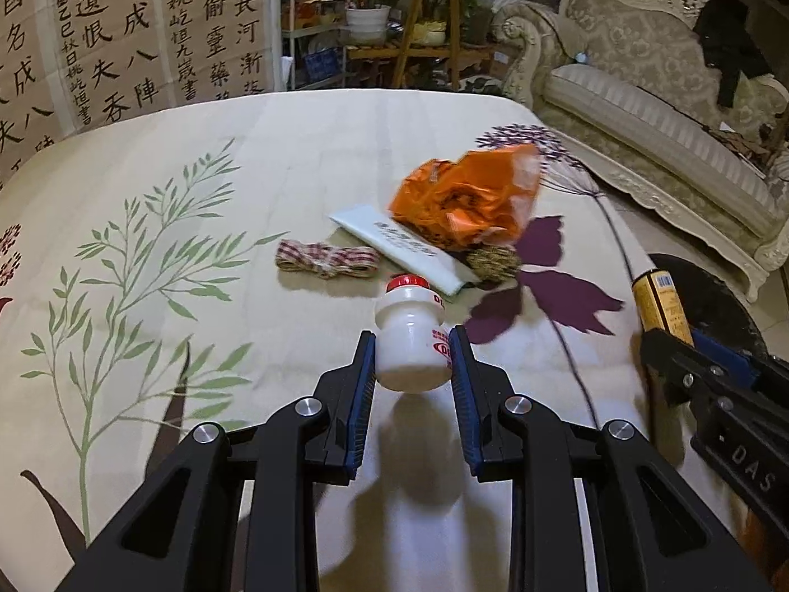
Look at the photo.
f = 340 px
Question: Looking at the picture, what's the actual width of the checked ribbon?
Answer: 1.9 cm.

Question: Work out how far the small white drink bottle at (411, 343) is from the white packet at (408, 250).
Answer: 8.0 cm.

Question: Which is the more distant of the table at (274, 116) and the white packet?
Answer: The table.

Question: How wide is the small white drink bottle where the fingers would close on it?
Answer: 2.4 cm.

Question: distance camera the checked ribbon
Answer: 17.3 cm.

Question: Between the crumpled orange plastic bag and the small white drink bottle, which is nearer the lens?
Answer: The small white drink bottle.

